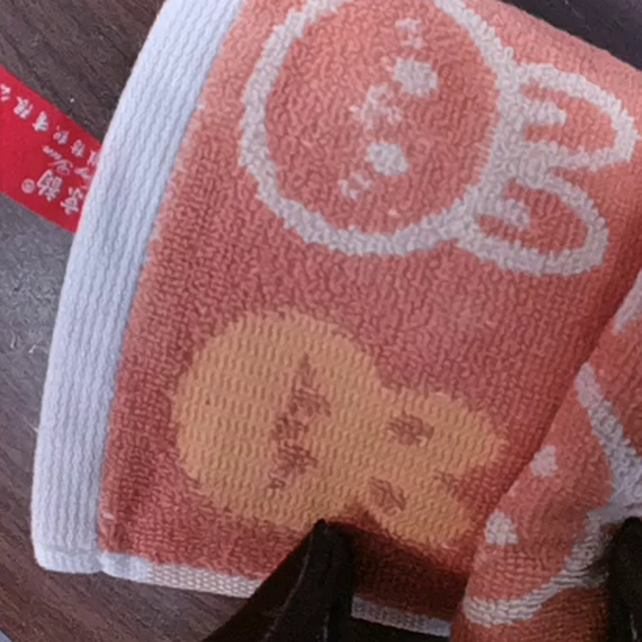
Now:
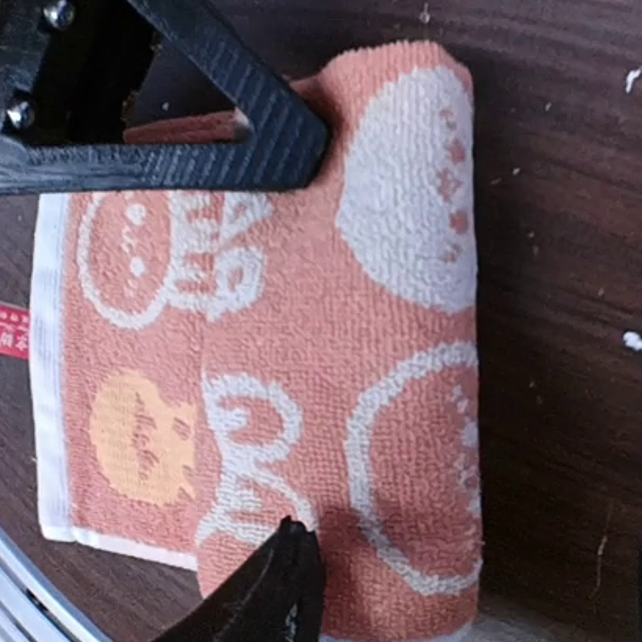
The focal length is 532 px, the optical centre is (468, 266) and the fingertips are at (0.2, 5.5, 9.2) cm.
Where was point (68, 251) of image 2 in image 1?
[226, 71]
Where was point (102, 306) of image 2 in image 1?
[276, 192]
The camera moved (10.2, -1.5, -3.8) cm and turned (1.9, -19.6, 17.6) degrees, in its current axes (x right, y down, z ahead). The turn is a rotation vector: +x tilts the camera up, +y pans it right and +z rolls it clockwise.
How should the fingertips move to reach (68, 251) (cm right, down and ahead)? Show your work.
Same point in image 1: (226, 71)
Lens distortion: too large to triangulate
Estimated depth ≈ 13.1 cm
Right of the camera ≈ -12.3 cm
Down from the camera ≈ -0.5 cm
From the fingertips = (right, down, depth) - fingertips = (-12.3, -0.5, 13.1) - (0.2, 5.5, 9.2) = (-12.5, -6.0, 3.9) cm
Would closing now pinch that exact spot? no
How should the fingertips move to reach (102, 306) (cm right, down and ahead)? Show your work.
Same point in image 1: (276, 192)
Lens distortion: too large to triangulate
Estimated depth ≈ 12.8 cm
Right of the camera ≈ -10.5 cm
Down from the camera ≈ 1.2 cm
From the fingertips = (right, down, depth) - fingertips = (-10.5, 1.2, 12.8) - (0.2, 5.5, 9.2) = (-10.7, -4.3, 3.6) cm
Would closing now pinch that exact spot? no
